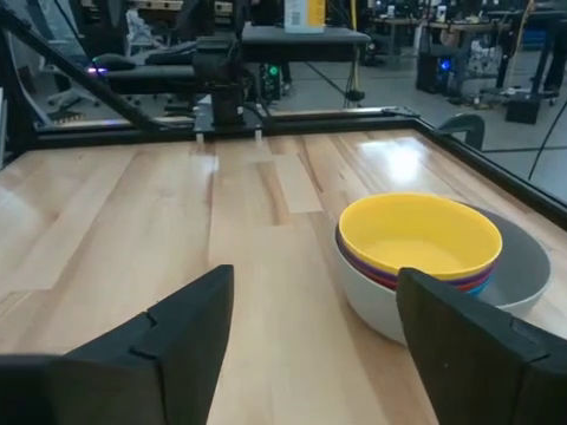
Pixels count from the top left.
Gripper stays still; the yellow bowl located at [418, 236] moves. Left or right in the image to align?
left
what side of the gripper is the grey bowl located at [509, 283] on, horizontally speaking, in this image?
right
